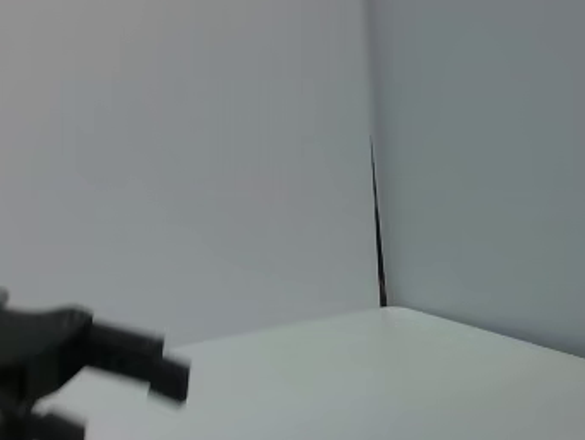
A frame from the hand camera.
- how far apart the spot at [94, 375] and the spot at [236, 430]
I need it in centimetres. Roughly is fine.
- roughly 20 centimetres
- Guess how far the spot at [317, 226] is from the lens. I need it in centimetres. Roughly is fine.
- roughly 95 centimetres
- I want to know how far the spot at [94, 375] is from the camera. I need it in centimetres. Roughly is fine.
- roughly 83 centimetres
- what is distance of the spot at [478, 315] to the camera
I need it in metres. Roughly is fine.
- roughly 0.88 metres
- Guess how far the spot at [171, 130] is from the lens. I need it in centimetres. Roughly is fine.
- roughly 88 centimetres
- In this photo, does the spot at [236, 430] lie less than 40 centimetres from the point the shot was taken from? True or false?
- false
